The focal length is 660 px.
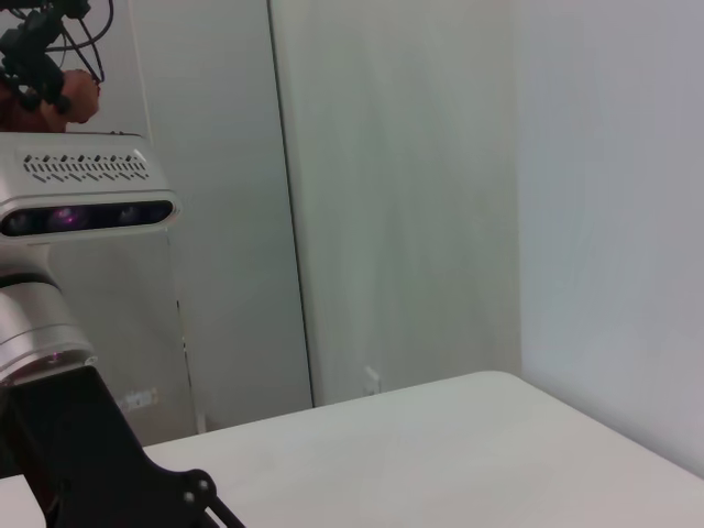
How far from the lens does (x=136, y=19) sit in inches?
76.36

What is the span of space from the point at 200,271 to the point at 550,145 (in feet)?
5.547

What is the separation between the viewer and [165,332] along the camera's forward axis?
2.211m

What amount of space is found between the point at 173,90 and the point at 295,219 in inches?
21.48

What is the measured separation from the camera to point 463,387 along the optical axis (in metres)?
0.748

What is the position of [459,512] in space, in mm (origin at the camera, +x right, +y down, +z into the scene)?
(77, 190, 518)

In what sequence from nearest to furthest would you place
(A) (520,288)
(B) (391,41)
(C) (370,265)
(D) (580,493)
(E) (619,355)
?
(D) (580,493)
(E) (619,355)
(A) (520,288)
(B) (391,41)
(C) (370,265)

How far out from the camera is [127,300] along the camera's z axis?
7.047ft

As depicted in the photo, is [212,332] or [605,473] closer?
[605,473]

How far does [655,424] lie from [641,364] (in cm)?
5.3

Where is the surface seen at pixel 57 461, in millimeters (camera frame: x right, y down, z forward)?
(-141, 92, 315)

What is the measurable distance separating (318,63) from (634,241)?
133.9 centimetres

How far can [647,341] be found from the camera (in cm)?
59.2

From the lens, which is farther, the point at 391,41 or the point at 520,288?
the point at 391,41

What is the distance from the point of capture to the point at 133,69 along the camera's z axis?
197.2 cm

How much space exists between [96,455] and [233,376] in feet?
6.689

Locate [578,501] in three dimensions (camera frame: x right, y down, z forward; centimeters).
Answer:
(17.0, 18.3, 52.3)

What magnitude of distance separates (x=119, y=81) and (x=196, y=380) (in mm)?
991

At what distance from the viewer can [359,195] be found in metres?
1.675

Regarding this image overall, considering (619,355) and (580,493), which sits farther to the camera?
(619,355)

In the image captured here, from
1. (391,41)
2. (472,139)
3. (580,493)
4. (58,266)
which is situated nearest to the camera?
(580,493)

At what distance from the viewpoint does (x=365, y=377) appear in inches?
72.59

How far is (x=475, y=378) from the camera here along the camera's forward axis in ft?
2.531
